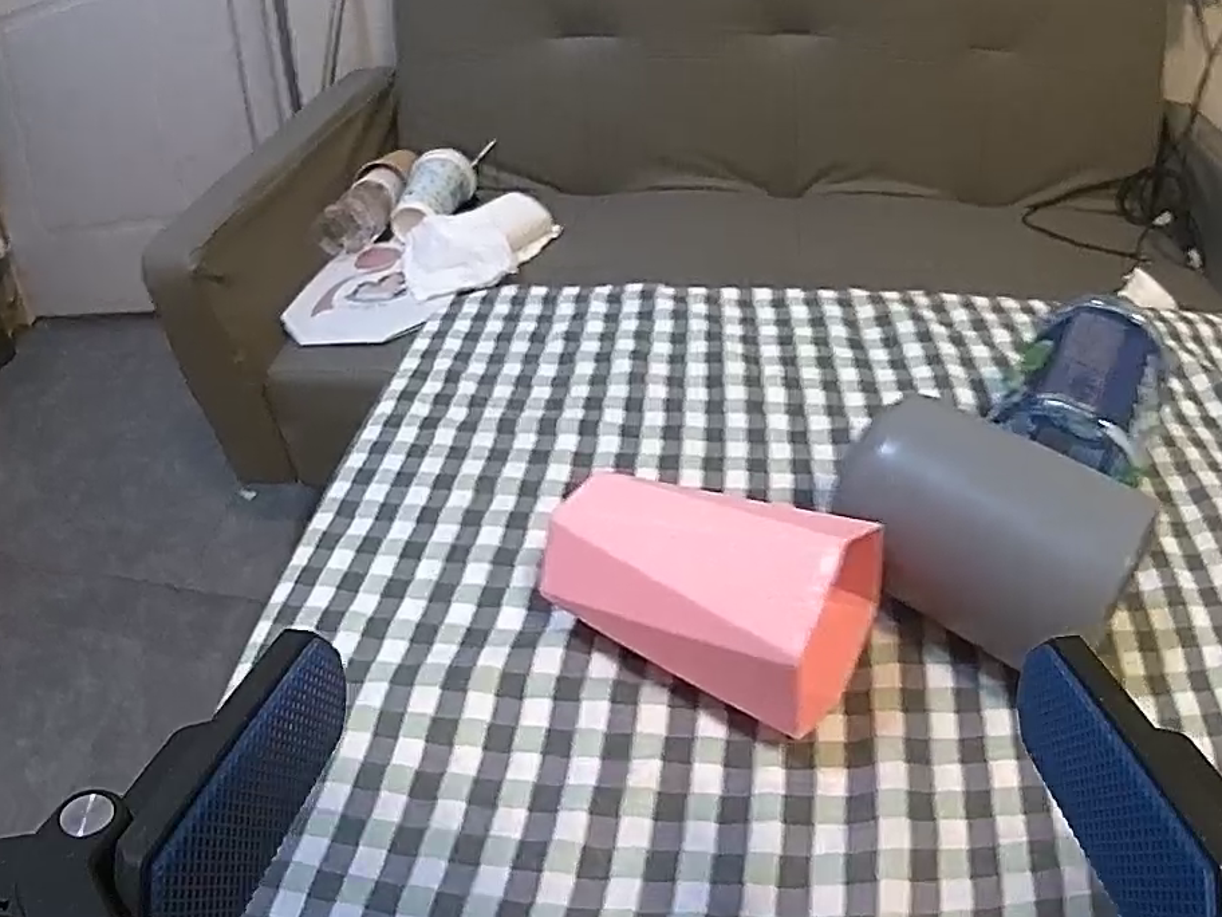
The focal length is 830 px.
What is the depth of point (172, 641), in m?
0.86
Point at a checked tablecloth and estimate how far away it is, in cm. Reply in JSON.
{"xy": [645, 830], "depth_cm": 21.5}
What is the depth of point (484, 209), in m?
0.99
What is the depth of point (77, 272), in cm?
147.4
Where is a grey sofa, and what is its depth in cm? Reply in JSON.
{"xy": [779, 93], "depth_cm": 108.9}
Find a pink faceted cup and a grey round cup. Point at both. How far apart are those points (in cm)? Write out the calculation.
Pink faceted cup: at (718, 595), depth: about 22.3 cm
Grey round cup: at (993, 542), depth: about 23.5 cm
Gap across the image: about 8.5 cm
Depth gap = 23.5 - 22.3 = 1.2 cm
Total distance = sqrt(gap across the image^2 + depth gap^2) = sqrt(8.5^2 + 1.2^2) = 8.6 cm
